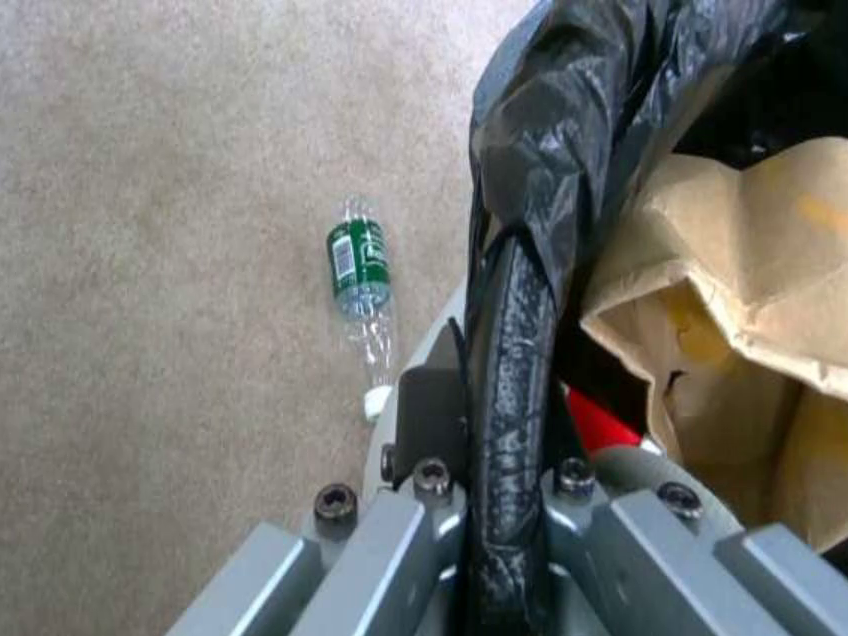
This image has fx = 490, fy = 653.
What would you say the width of the green label is?
A: 1cm
B: 6cm
C: 3cm
D: 11cm
B
For this image, determine the depth of the green label.
A: 49cm
B: 76cm
C: 184cm
D: 118cm
A
